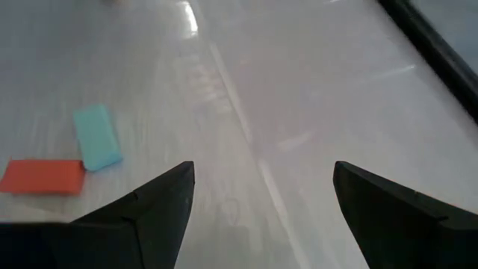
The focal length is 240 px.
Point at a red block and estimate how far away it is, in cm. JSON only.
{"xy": [32, 175], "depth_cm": 21.3}
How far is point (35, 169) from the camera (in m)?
0.215
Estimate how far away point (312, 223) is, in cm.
22.3
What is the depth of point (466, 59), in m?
0.300
